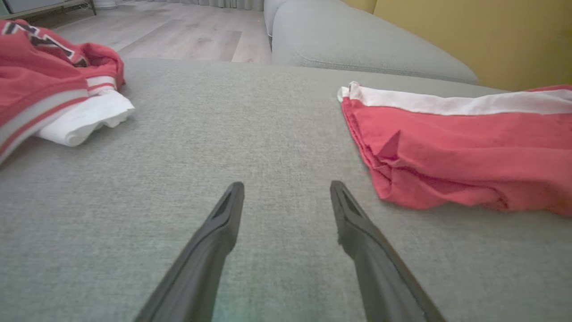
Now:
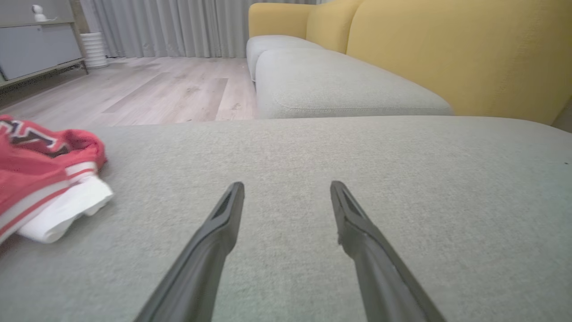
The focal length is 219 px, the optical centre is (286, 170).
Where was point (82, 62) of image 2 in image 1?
[90, 2]
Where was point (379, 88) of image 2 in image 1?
[407, 50]
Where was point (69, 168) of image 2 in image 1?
[89, 79]
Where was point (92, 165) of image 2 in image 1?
[112, 81]
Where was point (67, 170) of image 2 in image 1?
[87, 80]
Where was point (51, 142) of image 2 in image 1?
[69, 53]
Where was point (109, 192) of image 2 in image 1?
[131, 106]
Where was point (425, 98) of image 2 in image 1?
[454, 67]
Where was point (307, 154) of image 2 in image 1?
[333, 97]
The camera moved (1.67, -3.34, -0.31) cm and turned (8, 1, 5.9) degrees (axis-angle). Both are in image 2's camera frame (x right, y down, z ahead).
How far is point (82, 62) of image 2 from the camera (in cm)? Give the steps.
In image 1: (90, 2)
Lens distortion: too large to triangulate
Estimated depth ≈ 213.8 cm
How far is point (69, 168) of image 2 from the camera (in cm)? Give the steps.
In image 1: (89, 79)
Lens distortion: too large to triangulate
Estimated depth ≈ 19.3 cm
